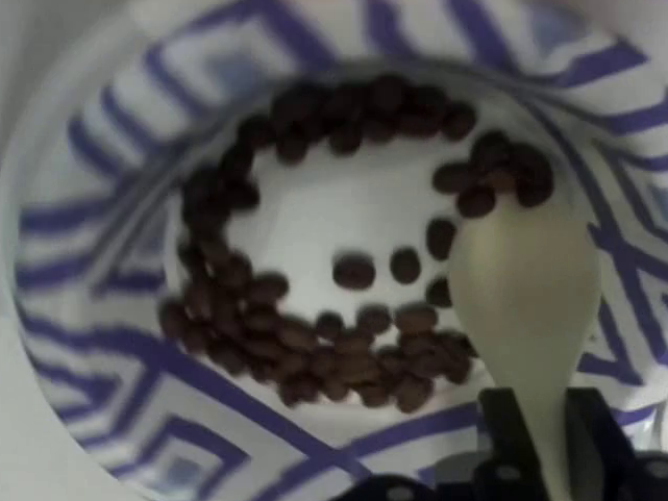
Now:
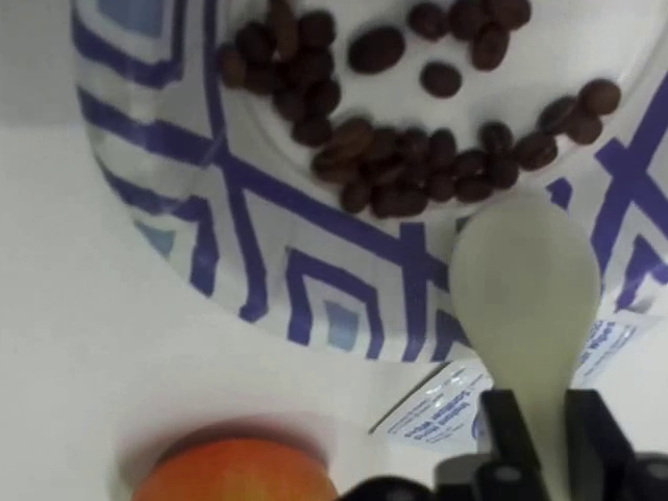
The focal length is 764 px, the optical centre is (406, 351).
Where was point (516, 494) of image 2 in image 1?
on the gripper
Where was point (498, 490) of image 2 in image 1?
on the gripper
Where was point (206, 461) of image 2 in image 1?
out of view
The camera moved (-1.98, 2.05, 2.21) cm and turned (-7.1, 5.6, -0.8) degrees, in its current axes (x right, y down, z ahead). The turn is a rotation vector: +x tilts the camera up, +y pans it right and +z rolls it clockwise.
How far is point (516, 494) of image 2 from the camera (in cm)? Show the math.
In image 1: it moves with the camera, so can't triangulate
Estimated depth ≈ 12.2 cm
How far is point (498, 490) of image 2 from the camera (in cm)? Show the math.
In image 1: it moves with the camera, so can't triangulate
Estimated depth ≈ 12.3 cm
